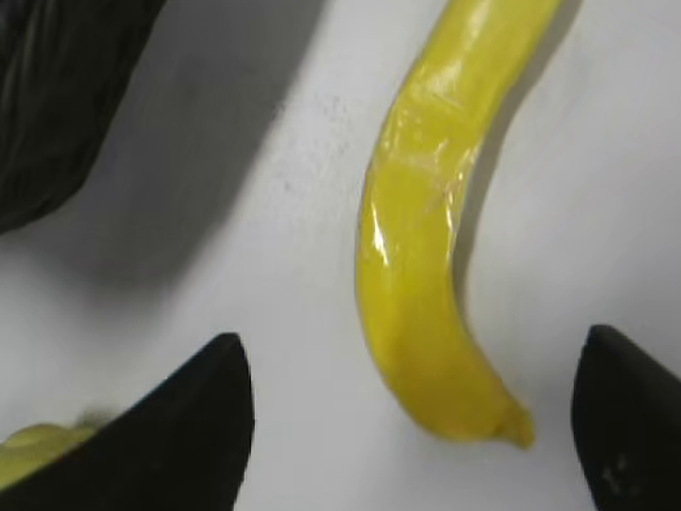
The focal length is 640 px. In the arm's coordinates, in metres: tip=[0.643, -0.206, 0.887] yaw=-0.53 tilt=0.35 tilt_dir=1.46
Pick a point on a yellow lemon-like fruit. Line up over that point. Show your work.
Yellow lemon-like fruit: at (33, 451)
Spot straight below the gripper: (448, 305)
Gap right in the picture ≈ -0.136 m
Gap up in the picture ≈ -0.049 m
Picture right, in the arm's axes = (cos(yaw), sin(yaw)) = (cos(-0.53), sin(-0.53)) = (0.863, -0.506)
Picture up, in the arm's axes = (-sin(yaw), cos(yaw)) = (0.506, 0.863)
Move = gap right × picture right + gap up × picture up = -0.136 × (0.863, -0.506) + (-0.049) × (0.506, 0.863) = (-0.142, 0.027) m
Goal = tip + move = (0.643, -0.206) + (-0.142, 0.027) = (0.501, -0.179) m
Length of the move = √((-0.142)² + 0.027²) = 0.145 m
Lined up to begin with (within 0.02 m)? 0.145 ≥ 0.02, so no
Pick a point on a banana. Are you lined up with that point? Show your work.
Banana: at (418, 250)
Spot straight below the gripper: (448, 305)
Gap right in the picture ≈ -0.009 m
Gap up in the picture ≈ 0.018 m
Picture right, in the arm's axes = (cos(yaw), sin(yaw)) = (cos(-0.53), sin(-0.53)) = (0.863, -0.506)
Picture up, in the arm's axes = (-sin(yaw), cos(yaw)) = (0.506, 0.863)
Move = gap right × picture right + gap up × picture up = -0.009 × (0.863, -0.506) + 0.018 × (0.506, 0.863) = (0.001, 0.020) m
Goal = tip + move = (0.643, -0.206) + (0.001, 0.020) = (0.644, -0.186) m
Length of the move = √(0.001² + 0.020²) = 0.02002 m
Lined up (within 0.02 m)? 0.02002 ≥ 0.02, so no
